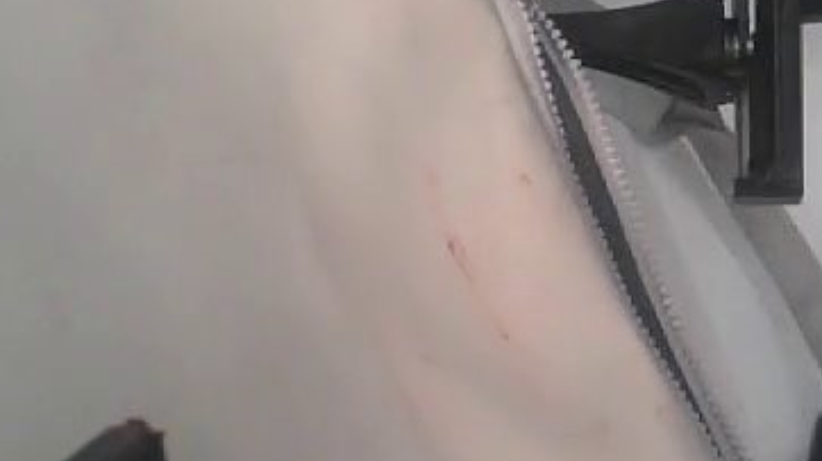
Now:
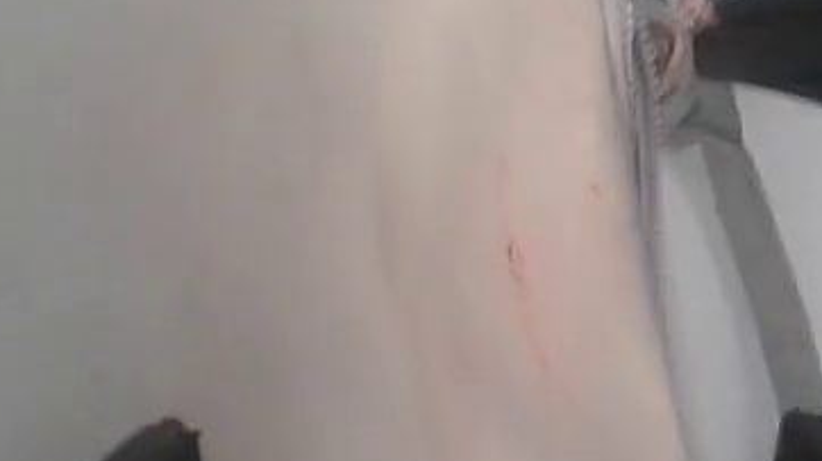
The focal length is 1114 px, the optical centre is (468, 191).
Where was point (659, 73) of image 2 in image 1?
[566, 61]
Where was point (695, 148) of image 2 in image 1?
[682, 141]
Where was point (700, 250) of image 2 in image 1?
[702, 229]
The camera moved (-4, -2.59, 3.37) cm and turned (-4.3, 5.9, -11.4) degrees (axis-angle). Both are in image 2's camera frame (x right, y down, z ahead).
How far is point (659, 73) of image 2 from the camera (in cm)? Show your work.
In image 1: (566, 61)
Lens distortion: small
Corrected for the turn = (566, 61) rotated by (4.3, -5.9, 11.4) degrees = (484, -13)
Shift in x = 484 - 659 = -175 px
Pixels from centre = 484 - 468 = 16 px
Depth = (focal length · move right - pixels from centre · move ahead) / shift = (1114 · (-4) - 16 · 3.37) / (-175) = (-4456 - 53.92) / (-175) = -4509.92 / (-175) = 25.8 cm
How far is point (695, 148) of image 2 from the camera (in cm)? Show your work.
In image 1: (682, 141)
Lens distortion: small
Corrected for the turn = (682, 141) rotated by (4.3, -5.9, 11.4) degrees = (580, 90)
Shift in x = 580 - 695 = -115 px
Pixels from centre = 580 - 468 = 112 px
Depth = (focal length · move right - pixels from centre · move ahead) / shift = (1114 · (-4) - 112 · 3.37) / (-115) = (-4456 - 377.44) / (-115) = -4833.44 / (-115) = 42.0 cm
